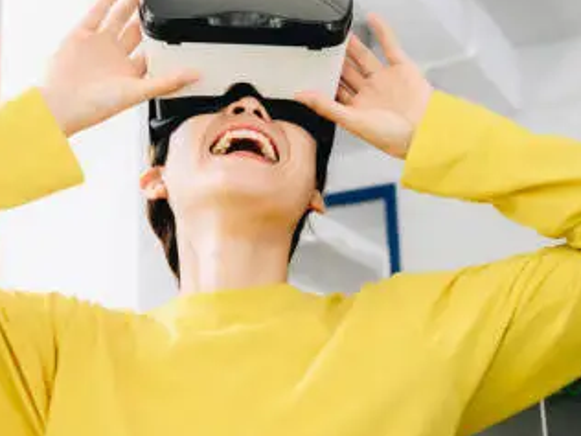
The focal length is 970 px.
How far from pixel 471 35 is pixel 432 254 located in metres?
1.05

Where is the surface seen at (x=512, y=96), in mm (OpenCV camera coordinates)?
(939, -514, 4166)

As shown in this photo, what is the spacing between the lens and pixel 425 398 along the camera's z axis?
3.00 feet

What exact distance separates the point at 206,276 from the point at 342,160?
3.67 meters

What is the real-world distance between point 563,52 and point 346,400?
3613 mm

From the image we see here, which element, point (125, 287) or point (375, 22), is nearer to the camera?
point (375, 22)

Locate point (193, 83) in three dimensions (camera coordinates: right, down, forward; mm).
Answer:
(-101, -140, 1018)

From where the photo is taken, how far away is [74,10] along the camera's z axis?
1.87m

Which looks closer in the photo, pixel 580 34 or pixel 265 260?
pixel 265 260

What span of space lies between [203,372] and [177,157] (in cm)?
25

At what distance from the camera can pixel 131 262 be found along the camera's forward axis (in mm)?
1680

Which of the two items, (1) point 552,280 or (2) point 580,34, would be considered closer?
(1) point 552,280

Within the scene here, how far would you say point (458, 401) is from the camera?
0.95 metres

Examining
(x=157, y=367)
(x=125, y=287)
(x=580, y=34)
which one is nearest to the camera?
(x=157, y=367)

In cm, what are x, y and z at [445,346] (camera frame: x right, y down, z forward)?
(15, 12, 94)

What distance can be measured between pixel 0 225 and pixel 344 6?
1093 millimetres

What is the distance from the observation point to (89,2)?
73.0 inches

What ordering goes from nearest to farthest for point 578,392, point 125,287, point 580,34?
point 125,287 → point 578,392 → point 580,34

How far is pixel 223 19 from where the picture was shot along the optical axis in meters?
0.95

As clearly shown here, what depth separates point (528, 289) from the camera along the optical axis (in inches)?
38.2

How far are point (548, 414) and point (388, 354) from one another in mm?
1286

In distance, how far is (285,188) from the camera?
1028 mm

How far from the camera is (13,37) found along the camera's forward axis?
1.93 m
